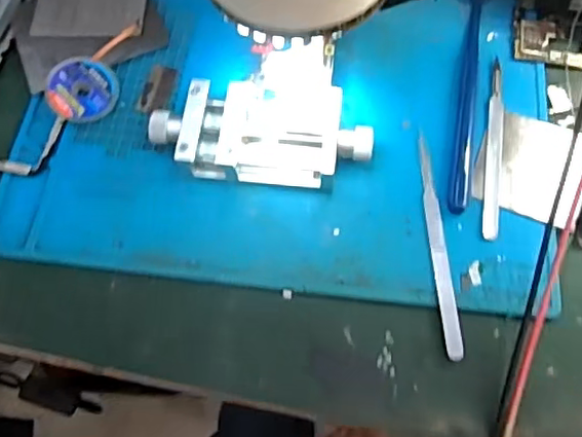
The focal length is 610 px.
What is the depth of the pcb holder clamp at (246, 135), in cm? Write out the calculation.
Edge pixels: (147, 128), (374, 142)
Physical size ≈ 14.4 cm
Size in the image = sqrt((374 - 147)^2 + (142 - 128)^2) = 227 px
Depth = focal length * physical size / size in the image = 610 * 14.4 / 227 = 38.7 cm
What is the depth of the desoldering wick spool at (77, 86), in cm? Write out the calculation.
Edge pixels: (44, 92), (119, 92)
Physical size ≈ 5.1 cm
Size in the image = 119 - 44 = 75 px
Depth = focal length * physical size / size in the image = 610 * 5.1 / 75 = 41.5 cm
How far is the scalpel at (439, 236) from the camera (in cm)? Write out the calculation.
Edge pixels: (420, 136), (456, 363)
Physical size ≈ 13.8 cm
Size in the image = sqrt((456 - 420)^2 + (363 - 136)^2) = 230 px
Depth = focal length * physical size / size in the image = 610 * 13.8 / 230 = 36.6 cm
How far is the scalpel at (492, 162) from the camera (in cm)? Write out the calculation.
Edge pixels: (498, 62), (489, 241)
Physical size ≈ 11.7 cm
Size in the image = sqrt((498 - 489)^2 + (241 - 62)^2) = 179 px
Depth = focal length * physical size / size in the image = 610 * 11.7 / 179 = 39.9 cm
